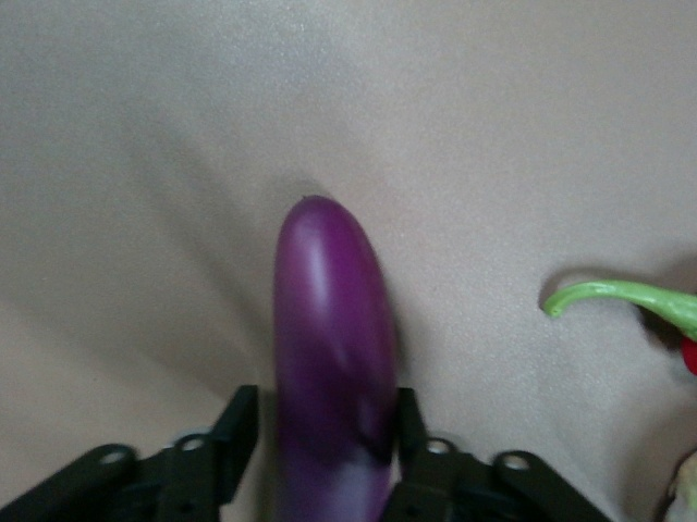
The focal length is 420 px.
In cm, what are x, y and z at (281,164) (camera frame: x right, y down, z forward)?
(-2.5, -3.6, 14.9)

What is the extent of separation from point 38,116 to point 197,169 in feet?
0.195

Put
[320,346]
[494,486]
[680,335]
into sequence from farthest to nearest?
[680,335]
[320,346]
[494,486]

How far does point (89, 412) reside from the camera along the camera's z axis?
0.166 m

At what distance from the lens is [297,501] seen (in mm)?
144

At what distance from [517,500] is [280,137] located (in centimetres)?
12.8

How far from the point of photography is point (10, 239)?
156 millimetres

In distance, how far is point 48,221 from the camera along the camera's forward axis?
15.4 centimetres

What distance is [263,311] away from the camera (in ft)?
0.516

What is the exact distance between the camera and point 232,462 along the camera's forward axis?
0.128m

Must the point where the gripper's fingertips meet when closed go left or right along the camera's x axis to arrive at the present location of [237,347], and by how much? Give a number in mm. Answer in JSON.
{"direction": "left", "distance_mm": 33}

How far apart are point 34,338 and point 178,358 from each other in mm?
57

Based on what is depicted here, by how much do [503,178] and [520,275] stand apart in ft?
0.116

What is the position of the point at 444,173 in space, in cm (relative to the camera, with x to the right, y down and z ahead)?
(3.2, -3.2, 14.7)

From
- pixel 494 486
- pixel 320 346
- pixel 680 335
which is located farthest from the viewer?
pixel 680 335

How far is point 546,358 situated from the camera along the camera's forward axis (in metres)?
0.157

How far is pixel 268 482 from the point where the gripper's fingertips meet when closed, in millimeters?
34

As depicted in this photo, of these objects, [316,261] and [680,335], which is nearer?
[316,261]

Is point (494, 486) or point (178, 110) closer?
point (494, 486)

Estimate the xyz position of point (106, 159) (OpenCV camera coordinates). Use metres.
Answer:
(-0.088, -0.038, 0.150)

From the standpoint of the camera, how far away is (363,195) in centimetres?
14.9

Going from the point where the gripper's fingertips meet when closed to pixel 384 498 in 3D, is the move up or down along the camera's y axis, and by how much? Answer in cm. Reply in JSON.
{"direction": "down", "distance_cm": 1.9}

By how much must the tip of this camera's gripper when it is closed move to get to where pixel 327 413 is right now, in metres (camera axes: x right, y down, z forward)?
(0.003, -0.015, -0.031)

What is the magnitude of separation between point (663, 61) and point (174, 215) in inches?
6.91

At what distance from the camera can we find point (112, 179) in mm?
151

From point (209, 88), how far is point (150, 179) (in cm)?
3.9

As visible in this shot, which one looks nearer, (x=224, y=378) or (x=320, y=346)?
(x=320, y=346)
